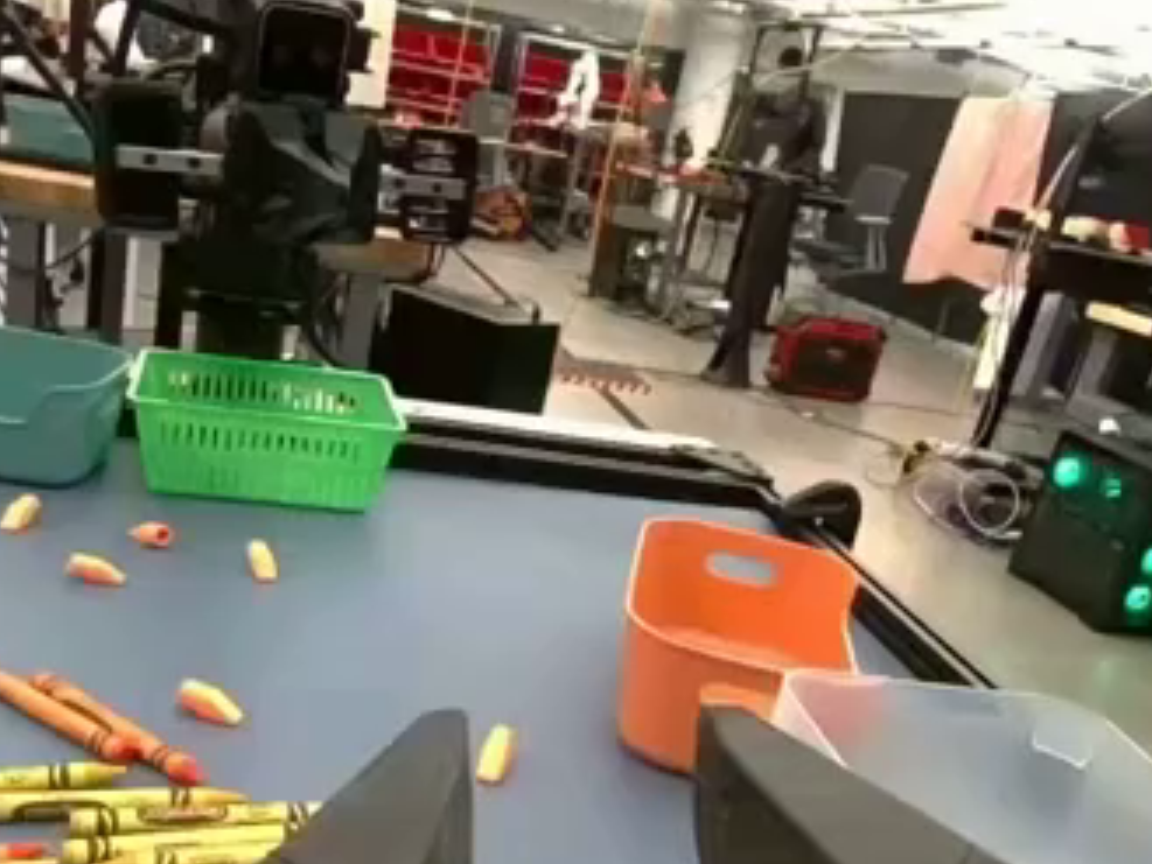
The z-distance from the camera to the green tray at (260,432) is 62 centimeters.
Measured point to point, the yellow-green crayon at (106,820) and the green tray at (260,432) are 31 centimeters apart.
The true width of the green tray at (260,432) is 14 centimeters.
